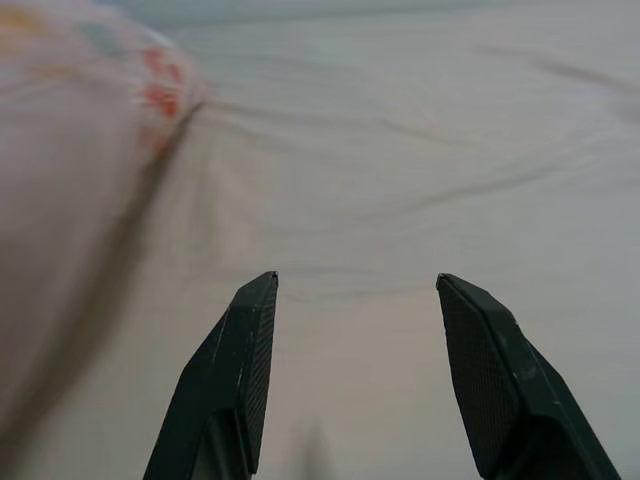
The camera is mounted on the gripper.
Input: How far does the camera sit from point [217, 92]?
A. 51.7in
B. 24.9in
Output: B
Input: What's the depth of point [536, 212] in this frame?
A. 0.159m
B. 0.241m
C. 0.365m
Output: C
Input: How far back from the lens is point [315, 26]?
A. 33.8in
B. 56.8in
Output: A
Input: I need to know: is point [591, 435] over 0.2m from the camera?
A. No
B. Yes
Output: A
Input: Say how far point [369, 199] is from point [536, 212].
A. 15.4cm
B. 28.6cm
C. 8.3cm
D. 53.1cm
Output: A
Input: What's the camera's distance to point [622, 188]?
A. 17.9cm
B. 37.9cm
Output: B
